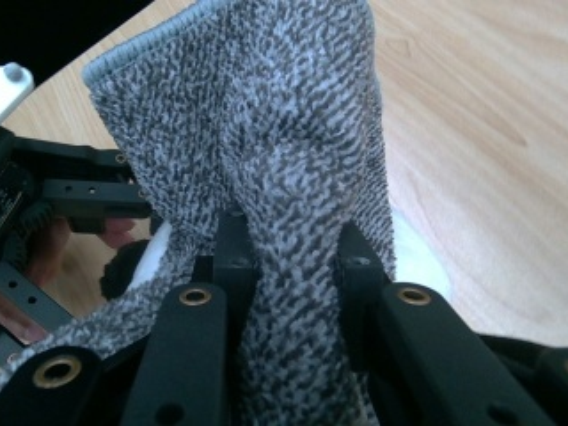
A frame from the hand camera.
- Nearer to camera: the spot at pixel (x=419, y=180), or the grey knit cloth @ (x=265, y=134)?
- the grey knit cloth @ (x=265, y=134)
- how about the spot at pixel (x=132, y=20), is it farther than 50cm from the camera
- no
- Camera-to-spot at pixel (x=2, y=322) range (centimetres)?
- ~15.2cm
